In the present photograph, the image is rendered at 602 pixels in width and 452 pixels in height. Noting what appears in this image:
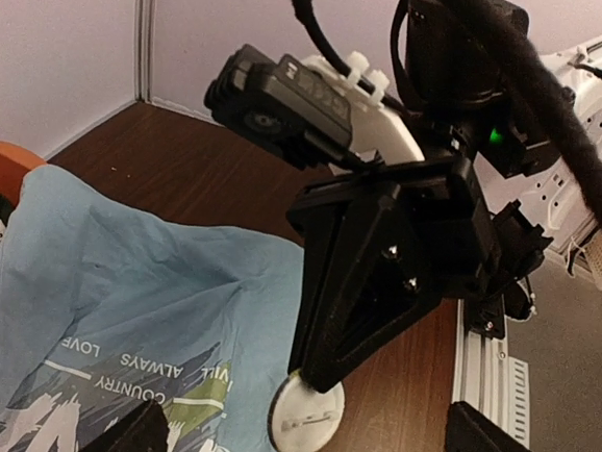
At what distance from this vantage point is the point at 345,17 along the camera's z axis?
0.513 meters

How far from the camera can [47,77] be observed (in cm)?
45.6

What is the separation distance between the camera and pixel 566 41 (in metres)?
0.408

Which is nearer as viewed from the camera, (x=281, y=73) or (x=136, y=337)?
(x=281, y=73)

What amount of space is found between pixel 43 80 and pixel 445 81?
612 millimetres

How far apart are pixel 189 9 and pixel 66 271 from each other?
55.2 cm

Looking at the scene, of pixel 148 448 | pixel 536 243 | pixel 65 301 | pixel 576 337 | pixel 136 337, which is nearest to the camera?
pixel 148 448

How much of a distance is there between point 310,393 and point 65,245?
28.7cm

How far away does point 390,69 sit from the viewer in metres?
0.546

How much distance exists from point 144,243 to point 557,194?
0.497 m

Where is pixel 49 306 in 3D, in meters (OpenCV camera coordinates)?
(-0.246, 0.075, 0.275)

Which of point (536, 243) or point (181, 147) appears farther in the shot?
point (181, 147)

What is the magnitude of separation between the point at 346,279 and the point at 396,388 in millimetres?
287

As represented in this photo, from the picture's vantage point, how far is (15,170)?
33.7 centimetres

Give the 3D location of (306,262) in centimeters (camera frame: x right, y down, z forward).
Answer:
(0.3, 1.7, 15.7)

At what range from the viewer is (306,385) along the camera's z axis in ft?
0.429

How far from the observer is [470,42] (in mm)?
141

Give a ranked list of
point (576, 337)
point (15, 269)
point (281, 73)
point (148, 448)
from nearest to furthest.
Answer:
point (148, 448)
point (281, 73)
point (15, 269)
point (576, 337)

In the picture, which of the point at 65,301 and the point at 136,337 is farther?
the point at 136,337

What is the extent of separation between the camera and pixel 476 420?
2.90 inches

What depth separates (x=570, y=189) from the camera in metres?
0.337

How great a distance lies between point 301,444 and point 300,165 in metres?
0.118

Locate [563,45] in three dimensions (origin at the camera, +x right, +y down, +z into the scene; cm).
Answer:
(42.9, -30.4, 41.3)
